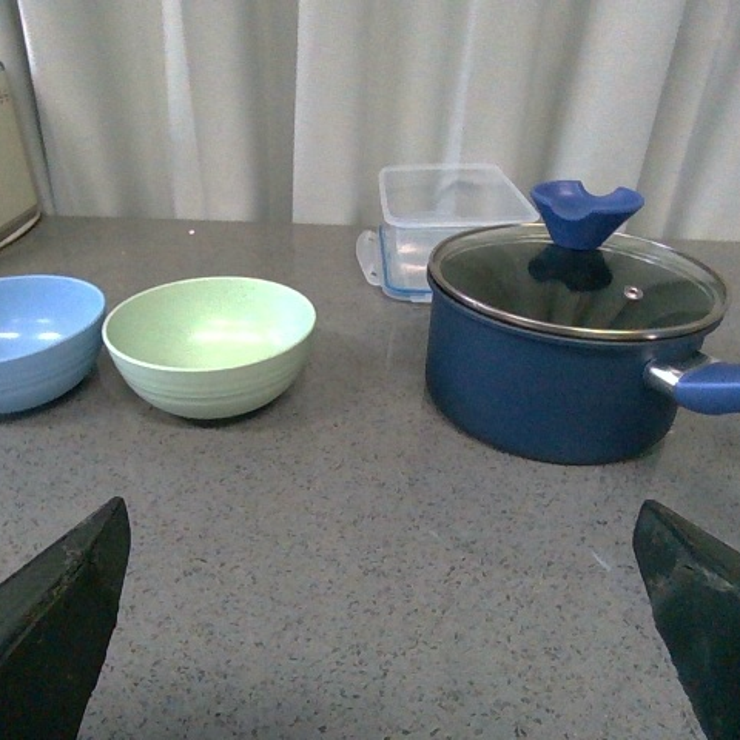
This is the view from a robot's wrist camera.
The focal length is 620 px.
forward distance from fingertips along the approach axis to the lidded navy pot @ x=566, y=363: 19.5 cm
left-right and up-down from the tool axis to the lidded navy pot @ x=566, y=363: right by 11.5 cm, then down by 7.8 cm
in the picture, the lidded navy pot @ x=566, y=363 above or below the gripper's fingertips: above
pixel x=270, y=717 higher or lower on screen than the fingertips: lower
